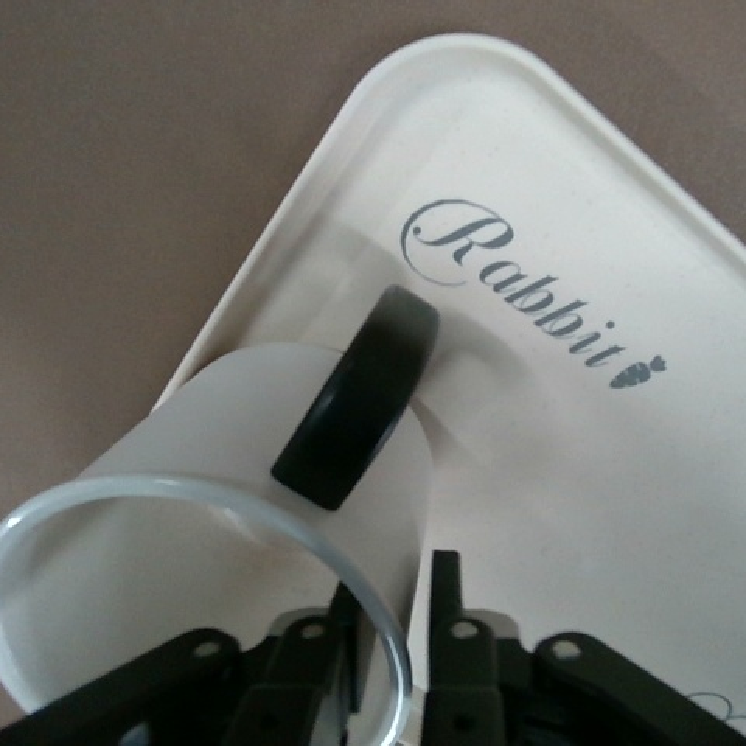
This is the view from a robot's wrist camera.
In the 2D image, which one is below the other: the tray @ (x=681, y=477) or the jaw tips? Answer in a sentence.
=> In the 2D image, the jaw tips are below the tray @ (x=681, y=477).
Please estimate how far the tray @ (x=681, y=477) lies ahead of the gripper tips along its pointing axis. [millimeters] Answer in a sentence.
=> Projected onto the approach axis, the distance from the fingertips to the tray @ (x=681, y=477) comes to 34 millimeters.
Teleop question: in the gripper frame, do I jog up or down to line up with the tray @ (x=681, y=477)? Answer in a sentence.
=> In the gripper's own frame, the vertical direction toward the tray @ (x=681, y=477) is up.
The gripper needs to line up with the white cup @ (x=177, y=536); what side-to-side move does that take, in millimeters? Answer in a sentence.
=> The arm's lateral step to align the jaws with the white cup @ (x=177, y=536) is 72 millimeters left.
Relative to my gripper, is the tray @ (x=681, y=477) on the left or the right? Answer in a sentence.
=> The side of the gripper that the tray @ (x=681, y=477) is on is the right.
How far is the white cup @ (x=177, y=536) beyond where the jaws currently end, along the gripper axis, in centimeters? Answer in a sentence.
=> For the fingertips to be even with the white cup @ (x=177, y=536), the arm must advance 2.5 centimeters.
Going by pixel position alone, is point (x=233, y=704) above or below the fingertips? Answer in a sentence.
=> Point (x=233, y=704) appears below the fingertips in the photo.
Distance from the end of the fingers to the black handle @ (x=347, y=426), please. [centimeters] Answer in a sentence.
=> The separation between the fingertips and the black handle @ (x=347, y=426) measures 7.3 centimeters.
